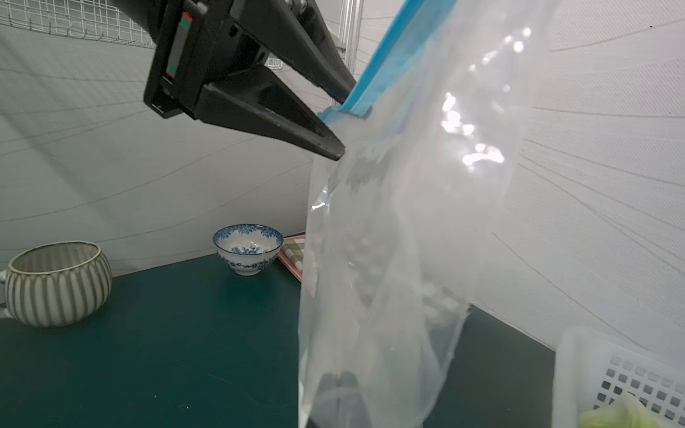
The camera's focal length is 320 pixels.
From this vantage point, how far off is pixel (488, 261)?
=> 58.5 centimeters
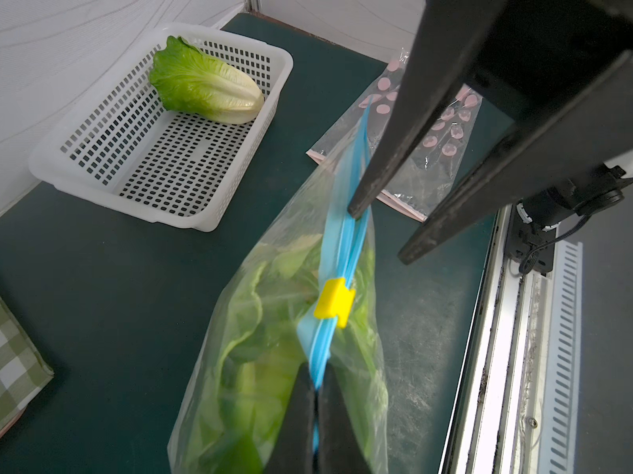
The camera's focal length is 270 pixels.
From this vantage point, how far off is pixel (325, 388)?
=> 8.1 centimeters
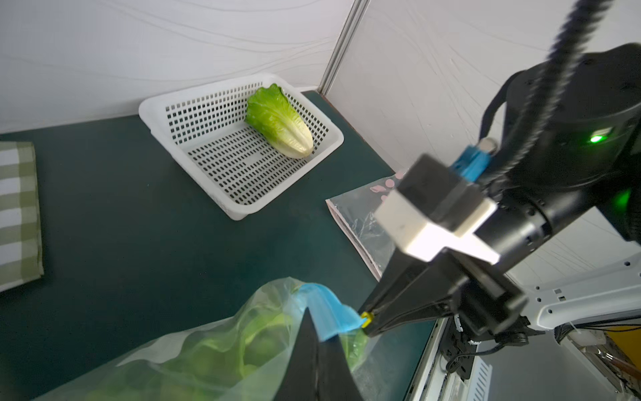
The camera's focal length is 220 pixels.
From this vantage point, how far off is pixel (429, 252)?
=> 12.0 centimeters
